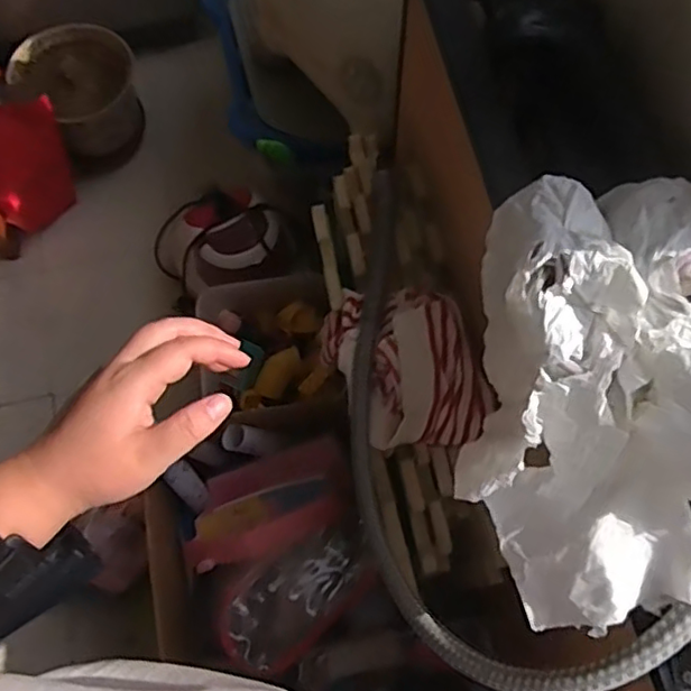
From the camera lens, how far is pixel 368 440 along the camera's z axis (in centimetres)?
79.1

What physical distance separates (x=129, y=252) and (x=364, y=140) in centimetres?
86.8

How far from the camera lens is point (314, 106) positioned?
4.124 ft

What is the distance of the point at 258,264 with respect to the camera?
51.28 inches

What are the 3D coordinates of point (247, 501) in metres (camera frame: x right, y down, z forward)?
(-0.155, 0.248, 1.070)

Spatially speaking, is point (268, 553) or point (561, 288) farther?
point (268, 553)

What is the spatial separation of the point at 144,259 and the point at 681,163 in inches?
52.20

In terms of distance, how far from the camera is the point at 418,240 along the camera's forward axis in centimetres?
90.1

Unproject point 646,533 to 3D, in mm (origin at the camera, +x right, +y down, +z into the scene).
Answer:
(226, 141, 506)

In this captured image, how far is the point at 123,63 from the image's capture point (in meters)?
1.49

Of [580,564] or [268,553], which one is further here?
[268,553]

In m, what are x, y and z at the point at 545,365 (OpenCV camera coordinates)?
(0.148, 0.014, 0.497)

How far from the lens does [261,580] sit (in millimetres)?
934

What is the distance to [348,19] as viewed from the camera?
1.08 meters

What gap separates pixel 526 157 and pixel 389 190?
0.24m

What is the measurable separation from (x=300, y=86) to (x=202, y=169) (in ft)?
1.72

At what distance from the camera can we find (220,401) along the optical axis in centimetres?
39.0

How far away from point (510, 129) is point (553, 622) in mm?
478

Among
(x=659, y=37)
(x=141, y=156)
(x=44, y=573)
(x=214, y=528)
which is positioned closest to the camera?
(x=44, y=573)

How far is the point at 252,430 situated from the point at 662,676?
747 millimetres

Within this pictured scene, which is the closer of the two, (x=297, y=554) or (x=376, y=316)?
(x=376, y=316)

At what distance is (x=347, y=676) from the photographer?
1157mm

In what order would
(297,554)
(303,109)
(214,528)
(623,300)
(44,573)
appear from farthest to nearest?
1. (303,109)
2. (214,528)
3. (297,554)
4. (623,300)
5. (44,573)
